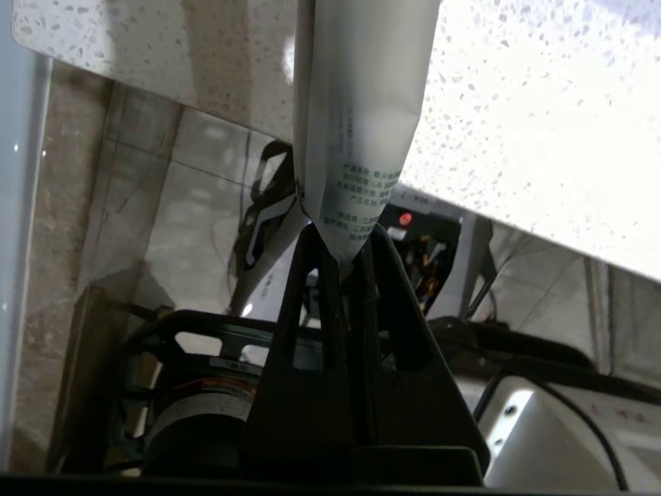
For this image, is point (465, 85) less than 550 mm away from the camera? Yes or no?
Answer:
yes
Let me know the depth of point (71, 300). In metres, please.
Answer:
About 0.574 m from the camera.
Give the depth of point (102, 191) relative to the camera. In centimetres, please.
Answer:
Point (102, 191) sits about 55.3 cm away.
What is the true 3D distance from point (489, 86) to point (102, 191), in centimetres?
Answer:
Close to 48.6 cm.
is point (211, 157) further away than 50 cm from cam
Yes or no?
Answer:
yes
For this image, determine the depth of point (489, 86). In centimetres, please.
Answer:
24.1 cm or so.
